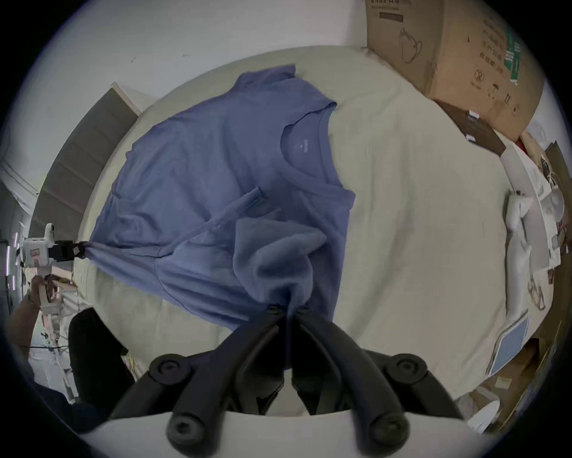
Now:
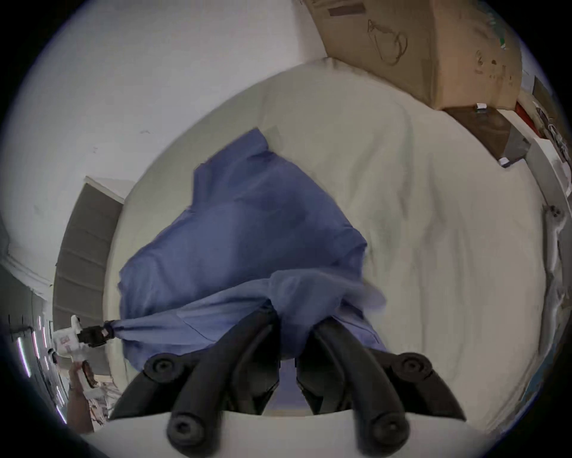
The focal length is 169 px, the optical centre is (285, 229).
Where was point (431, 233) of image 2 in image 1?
[385, 133]
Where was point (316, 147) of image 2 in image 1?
[325, 85]
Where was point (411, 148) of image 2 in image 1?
[390, 101]
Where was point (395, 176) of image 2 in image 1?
[370, 106]
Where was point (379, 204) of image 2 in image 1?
[353, 112]
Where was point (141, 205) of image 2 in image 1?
[164, 109]
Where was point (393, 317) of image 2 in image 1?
[346, 159]
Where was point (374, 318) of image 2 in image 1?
[332, 156]
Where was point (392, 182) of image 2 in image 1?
[367, 108]
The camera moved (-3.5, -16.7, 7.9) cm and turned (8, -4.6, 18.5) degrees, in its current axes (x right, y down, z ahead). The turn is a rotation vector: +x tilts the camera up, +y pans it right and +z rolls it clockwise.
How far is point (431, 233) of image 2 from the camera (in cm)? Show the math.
Match in image 1: (385, 133)
Lens distortion: too large to triangulate
Depth by eye ≈ 13.6 cm
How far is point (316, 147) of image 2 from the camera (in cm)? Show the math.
Match in image 1: (325, 85)
Lens distortion: too large to triangulate
Depth by eye ≈ 24.1 cm
